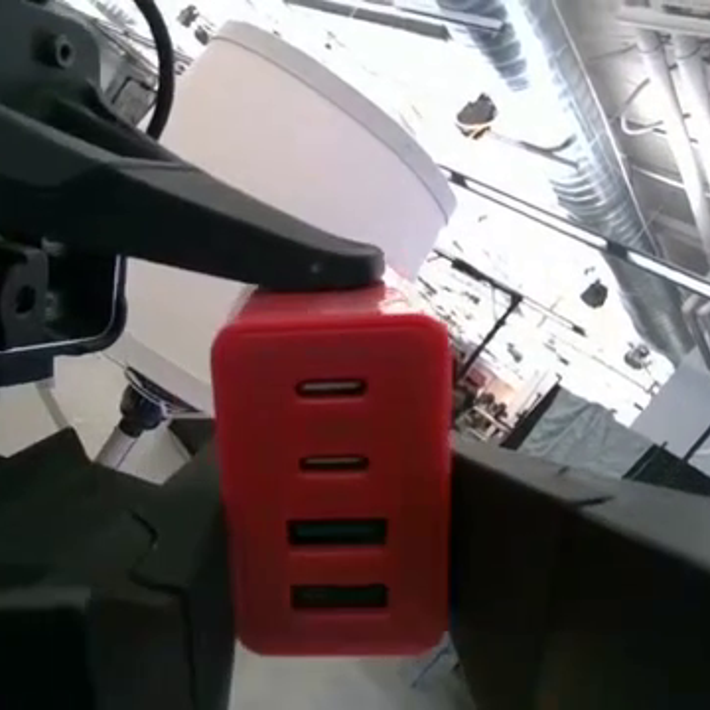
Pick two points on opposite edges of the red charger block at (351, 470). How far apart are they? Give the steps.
Actual size ≈ 2.8 cm
Opposite edges: (221, 470), (448, 470)
Size in pixels = 448 − 221 = 227 px
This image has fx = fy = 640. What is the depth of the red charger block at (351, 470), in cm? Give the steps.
Distance from the camera = focal length × actual size ÷ size in pixels = 640 × 2.8 ÷ 227 = 7.9 cm
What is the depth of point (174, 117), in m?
0.388
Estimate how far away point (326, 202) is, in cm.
37.3
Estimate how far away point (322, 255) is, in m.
0.092
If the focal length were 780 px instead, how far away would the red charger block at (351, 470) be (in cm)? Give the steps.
Distance from the camera = focal length × actual size ÷ size in pixels = 780 × 2.8 ÷ 227 = 9.6 cm
